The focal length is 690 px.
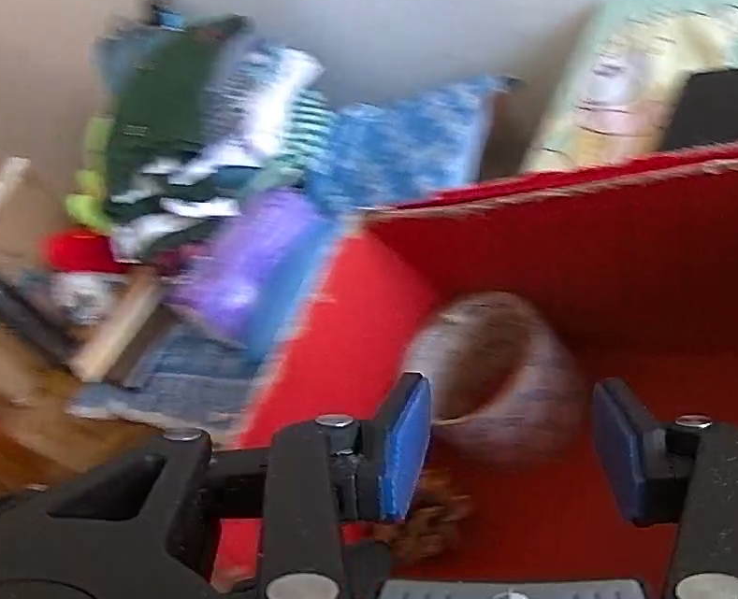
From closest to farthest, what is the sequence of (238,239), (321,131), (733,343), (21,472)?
(733,343)
(238,239)
(321,131)
(21,472)

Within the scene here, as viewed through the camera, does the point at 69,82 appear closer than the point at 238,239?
No

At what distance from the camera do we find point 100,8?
0.988 metres

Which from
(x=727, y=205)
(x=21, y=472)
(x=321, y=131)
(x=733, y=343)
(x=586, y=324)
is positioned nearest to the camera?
(x=727, y=205)

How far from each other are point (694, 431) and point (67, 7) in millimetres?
1208

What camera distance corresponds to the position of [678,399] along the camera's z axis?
1.011 ft

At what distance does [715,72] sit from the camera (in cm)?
41.4

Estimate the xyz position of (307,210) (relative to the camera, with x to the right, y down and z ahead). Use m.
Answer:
(-0.059, -0.083, 0.660)

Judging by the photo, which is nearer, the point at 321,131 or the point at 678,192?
the point at 678,192

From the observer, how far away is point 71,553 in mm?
66

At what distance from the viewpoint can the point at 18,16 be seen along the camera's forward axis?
1125 mm

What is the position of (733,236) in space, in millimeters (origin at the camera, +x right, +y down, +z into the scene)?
(135, -22, 234)

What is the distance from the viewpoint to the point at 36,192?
113.7cm

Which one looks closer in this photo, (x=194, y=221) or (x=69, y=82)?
(x=194, y=221)

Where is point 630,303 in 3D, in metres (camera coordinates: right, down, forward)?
(0.119, 0.003, 0.304)

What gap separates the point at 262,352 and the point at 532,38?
42.3cm

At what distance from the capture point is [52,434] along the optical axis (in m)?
1.160

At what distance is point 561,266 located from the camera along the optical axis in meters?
0.304

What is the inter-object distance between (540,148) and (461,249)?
221mm

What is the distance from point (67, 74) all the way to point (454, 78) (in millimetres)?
824

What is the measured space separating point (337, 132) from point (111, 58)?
468mm

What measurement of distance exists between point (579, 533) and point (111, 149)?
644 mm

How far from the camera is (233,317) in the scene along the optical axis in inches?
24.54
